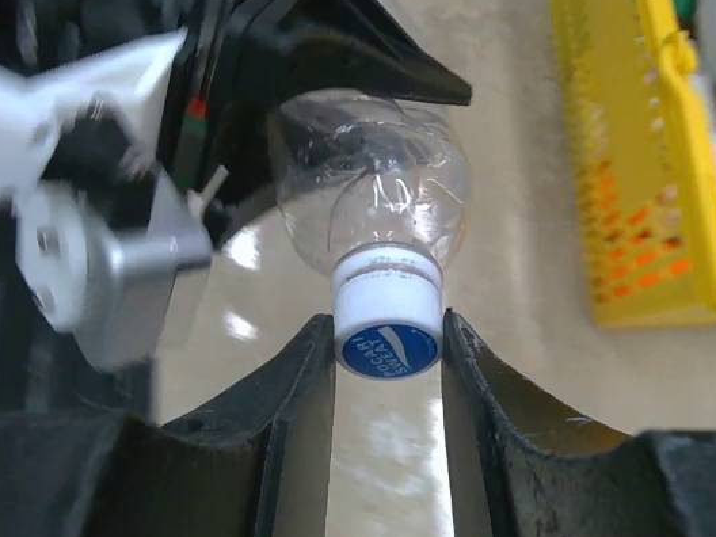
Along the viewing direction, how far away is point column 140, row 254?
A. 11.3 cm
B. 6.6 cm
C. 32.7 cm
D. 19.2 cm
A
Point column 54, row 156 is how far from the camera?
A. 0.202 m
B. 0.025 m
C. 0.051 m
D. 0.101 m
D
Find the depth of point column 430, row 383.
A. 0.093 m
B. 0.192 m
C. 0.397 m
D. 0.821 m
A
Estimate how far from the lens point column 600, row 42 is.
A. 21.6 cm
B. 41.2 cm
B
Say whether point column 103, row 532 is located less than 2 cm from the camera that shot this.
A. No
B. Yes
A
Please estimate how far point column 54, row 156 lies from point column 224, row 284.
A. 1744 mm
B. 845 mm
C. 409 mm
C
